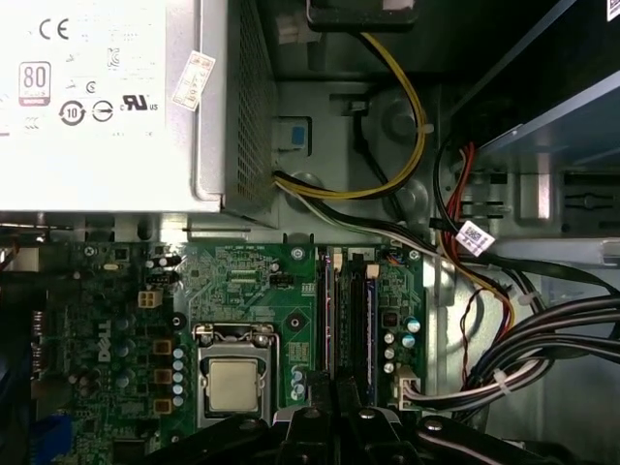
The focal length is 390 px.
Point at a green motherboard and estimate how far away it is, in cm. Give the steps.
Position in the image: (170, 338)
Edge pixels: (44, 353), (423, 353)
Size in pixels = 423 - 44 = 379 px
True size ≈ 24.0 cm
Distance = focal length · true size / size in pixels = 390 · 24.0 / 379 = 24.7 cm
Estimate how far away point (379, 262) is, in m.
0.24
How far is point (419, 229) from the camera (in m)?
0.24
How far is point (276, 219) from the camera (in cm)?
23.9
